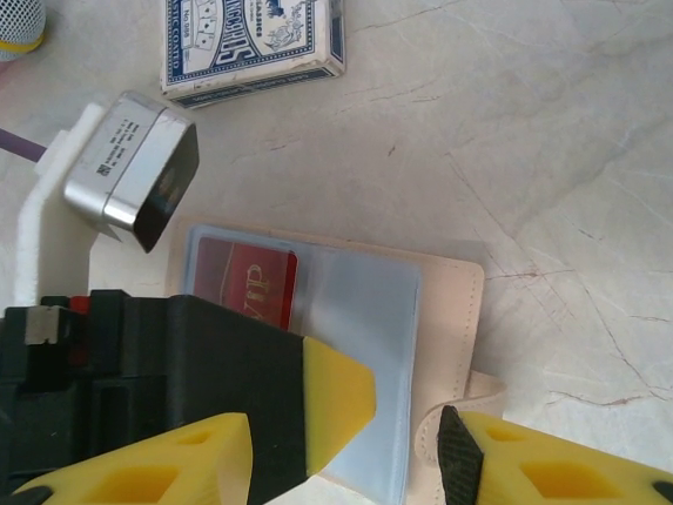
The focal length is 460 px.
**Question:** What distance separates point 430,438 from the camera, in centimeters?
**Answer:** ~18.0 cm

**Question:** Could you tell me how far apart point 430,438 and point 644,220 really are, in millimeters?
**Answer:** ~112 mm

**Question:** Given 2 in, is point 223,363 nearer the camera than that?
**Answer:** no

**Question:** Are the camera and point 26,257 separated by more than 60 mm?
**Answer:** yes

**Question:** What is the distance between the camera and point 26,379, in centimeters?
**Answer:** ~10.4 cm

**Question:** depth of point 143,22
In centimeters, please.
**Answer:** ~25.5 cm

